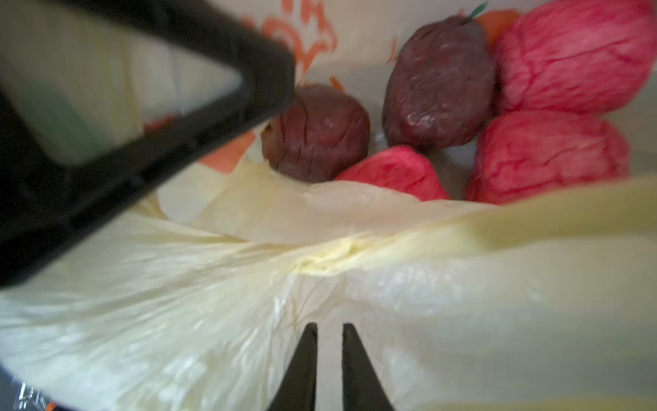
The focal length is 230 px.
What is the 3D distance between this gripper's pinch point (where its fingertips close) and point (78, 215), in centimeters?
8.6

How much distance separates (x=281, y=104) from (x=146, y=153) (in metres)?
0.036

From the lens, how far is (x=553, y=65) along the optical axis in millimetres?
119

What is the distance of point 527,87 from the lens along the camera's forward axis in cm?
13.0

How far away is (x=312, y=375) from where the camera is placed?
0.225 feet

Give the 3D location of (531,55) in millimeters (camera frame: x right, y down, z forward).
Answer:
(110, -75, 124)

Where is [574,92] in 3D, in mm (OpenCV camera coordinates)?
(130, -55, 121)

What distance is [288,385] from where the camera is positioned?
2.50 inches

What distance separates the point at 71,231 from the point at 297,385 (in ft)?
0.209

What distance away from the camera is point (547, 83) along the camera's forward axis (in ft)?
0.406

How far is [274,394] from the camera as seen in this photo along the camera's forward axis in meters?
0.141

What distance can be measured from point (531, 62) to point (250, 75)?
15.1 centimetres

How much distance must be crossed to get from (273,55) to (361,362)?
8.6cm

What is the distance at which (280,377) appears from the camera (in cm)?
14.5

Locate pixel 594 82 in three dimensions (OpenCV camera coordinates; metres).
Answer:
(0.134, -0.057, 0.115)

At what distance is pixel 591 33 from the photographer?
0.356ft

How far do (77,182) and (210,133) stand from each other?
3.1 cm

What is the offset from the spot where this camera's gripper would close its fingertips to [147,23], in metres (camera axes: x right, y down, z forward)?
(-0.034, -0.082, -0.052)

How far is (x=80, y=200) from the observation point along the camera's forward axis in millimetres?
50
